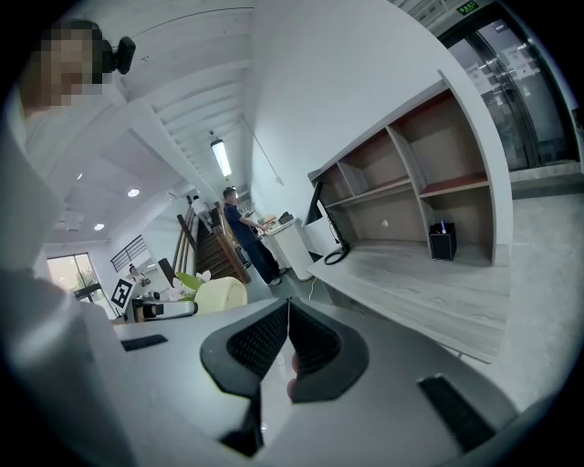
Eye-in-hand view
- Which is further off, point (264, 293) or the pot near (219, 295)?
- Point (264, 293) is farther.
